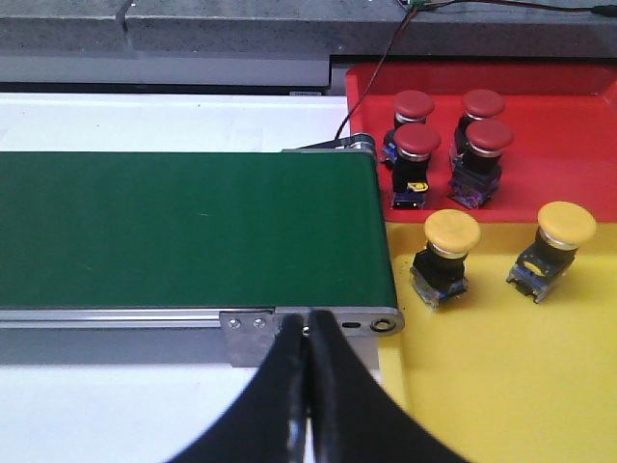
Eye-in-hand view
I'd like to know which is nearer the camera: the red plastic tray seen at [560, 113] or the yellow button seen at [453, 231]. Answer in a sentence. The yellow button is in front.
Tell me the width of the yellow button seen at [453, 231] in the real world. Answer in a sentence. It's about 3.6 cm across.
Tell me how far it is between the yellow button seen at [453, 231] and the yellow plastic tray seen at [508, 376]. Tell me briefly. Around 10.9 cm.
